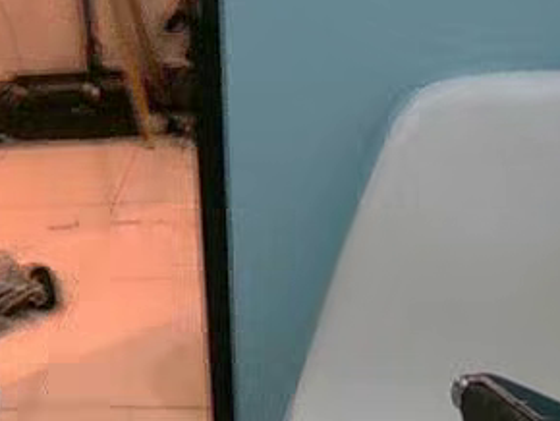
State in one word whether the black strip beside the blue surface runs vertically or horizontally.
Vertically

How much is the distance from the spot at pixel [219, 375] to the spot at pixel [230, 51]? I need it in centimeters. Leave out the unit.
35.5

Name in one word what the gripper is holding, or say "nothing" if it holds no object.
Nothing

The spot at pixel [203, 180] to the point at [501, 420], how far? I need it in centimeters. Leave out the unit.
69.2

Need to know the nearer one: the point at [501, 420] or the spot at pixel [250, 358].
point at [501, 420]

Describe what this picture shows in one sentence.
A pale, round-cornered object stands out against a blue surface, with a dark tip at the lower right and, beyond a black vertical edge on the left, a pinkish-orange area with dark items.

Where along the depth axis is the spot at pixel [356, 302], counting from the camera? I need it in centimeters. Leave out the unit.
74.4

